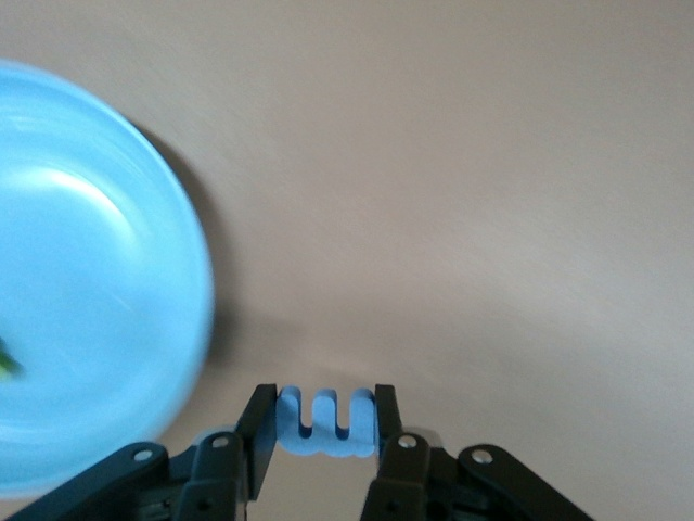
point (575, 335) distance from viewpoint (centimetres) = 23.6
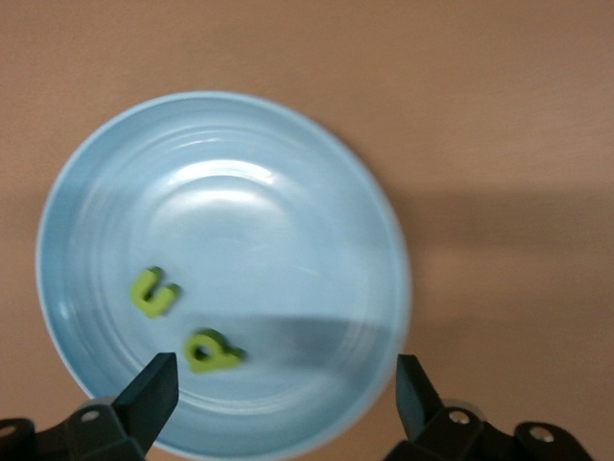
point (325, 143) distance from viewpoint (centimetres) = 17.8
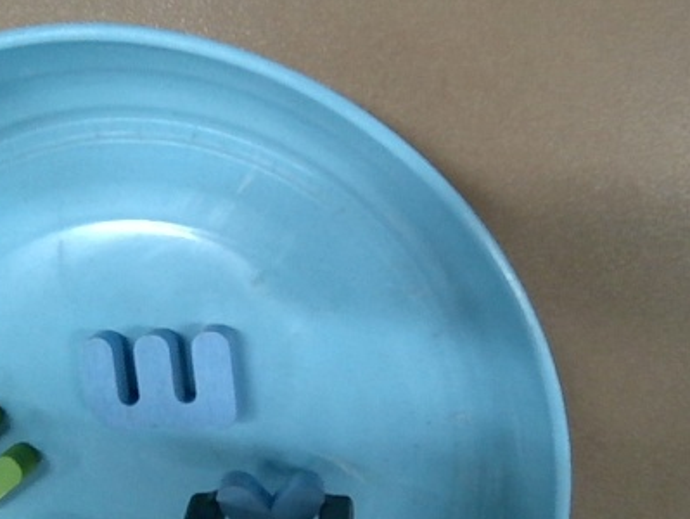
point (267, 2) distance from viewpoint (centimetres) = 15.5
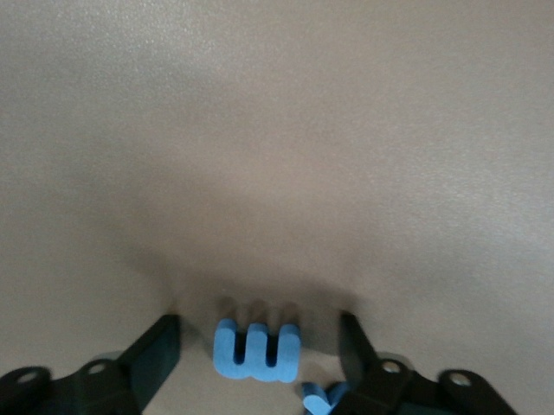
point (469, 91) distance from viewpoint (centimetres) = 12.7
